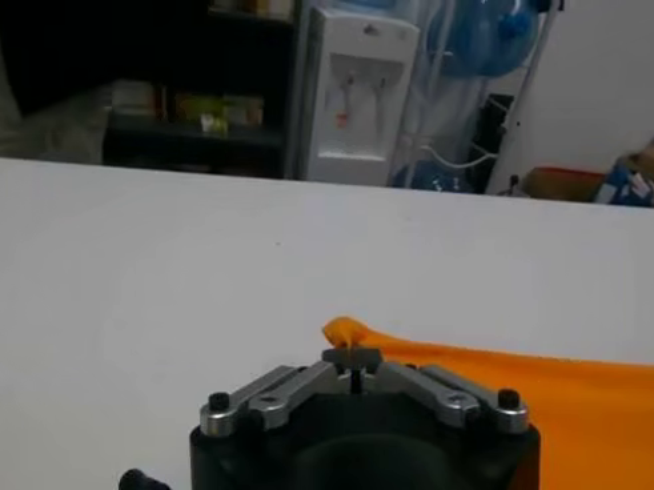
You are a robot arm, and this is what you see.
I need to know: is the orange T-shirt seen at x=593, y=398 over 0.18 m from the camera? Write 1 for yes and 0 for no. Answer "null" if you can't see it. -> 1
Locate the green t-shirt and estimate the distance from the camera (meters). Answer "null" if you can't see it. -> null
How far are pixel x=616, y=75 and pixel x=68, y=465 from each other (meters)? -> 2.268 m.
